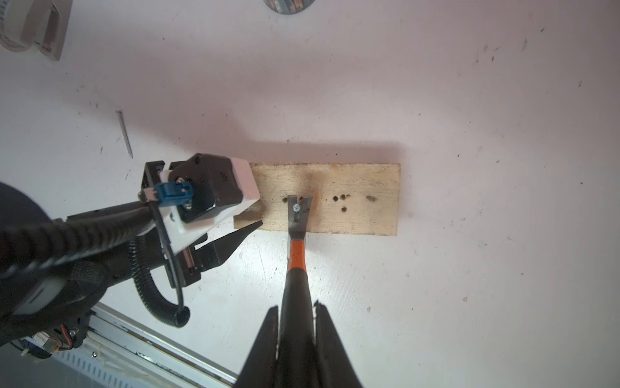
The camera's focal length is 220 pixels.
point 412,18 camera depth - 264 millimeters.
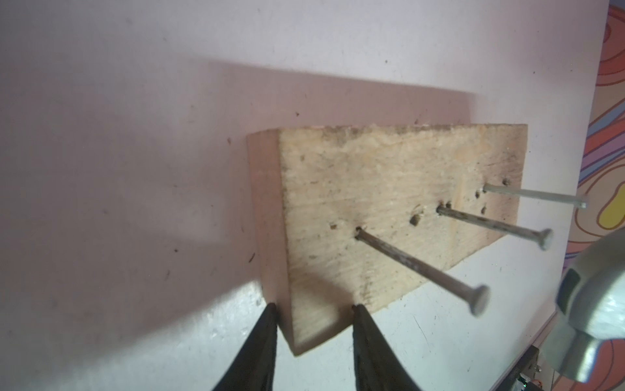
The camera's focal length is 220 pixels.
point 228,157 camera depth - 96 millimeters.
